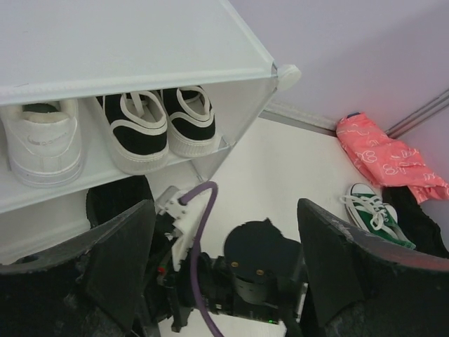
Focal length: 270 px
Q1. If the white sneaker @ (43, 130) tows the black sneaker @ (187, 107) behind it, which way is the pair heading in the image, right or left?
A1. left

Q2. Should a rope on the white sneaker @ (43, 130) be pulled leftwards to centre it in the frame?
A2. no

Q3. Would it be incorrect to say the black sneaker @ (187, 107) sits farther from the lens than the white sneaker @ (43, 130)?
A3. no

